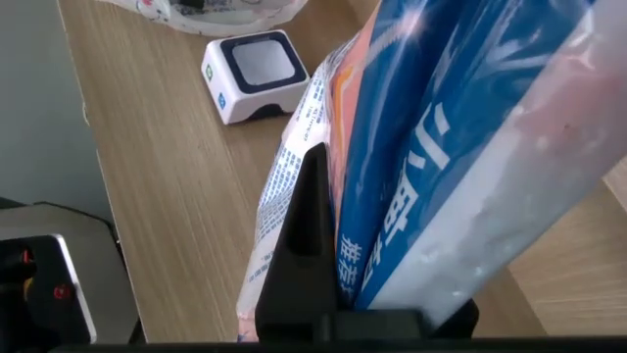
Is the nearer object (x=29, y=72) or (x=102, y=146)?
(x=102, y=146)

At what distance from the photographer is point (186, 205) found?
1.168ft

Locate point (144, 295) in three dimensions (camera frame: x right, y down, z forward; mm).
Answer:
(-163, 116, 308)

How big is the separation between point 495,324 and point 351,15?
1.850 ft

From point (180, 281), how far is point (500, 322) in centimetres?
42.3

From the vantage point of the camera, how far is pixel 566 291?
0.38m

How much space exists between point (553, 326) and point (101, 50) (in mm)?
662

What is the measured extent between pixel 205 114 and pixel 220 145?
48 mm

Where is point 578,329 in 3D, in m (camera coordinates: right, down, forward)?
(0.320, 0.186, 0.382)

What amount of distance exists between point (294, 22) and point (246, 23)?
0.418ft

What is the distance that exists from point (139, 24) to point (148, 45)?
0.04 m

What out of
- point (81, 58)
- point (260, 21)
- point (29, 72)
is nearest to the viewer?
point (81, 58)

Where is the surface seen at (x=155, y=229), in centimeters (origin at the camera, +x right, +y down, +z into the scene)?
(-16.5, 5.7, 33.3)

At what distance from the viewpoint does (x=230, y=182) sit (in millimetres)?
388

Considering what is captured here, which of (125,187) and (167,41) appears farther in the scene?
(167,41)

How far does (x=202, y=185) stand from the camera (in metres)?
0.37

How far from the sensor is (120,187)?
1.101 feet

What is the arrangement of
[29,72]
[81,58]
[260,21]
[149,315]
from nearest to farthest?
[149,315], [81,58], [260,21], [29,72]

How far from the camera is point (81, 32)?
0.39 metres

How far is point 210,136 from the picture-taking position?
40.1cm

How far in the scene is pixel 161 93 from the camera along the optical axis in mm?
396

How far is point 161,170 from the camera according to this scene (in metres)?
0.36
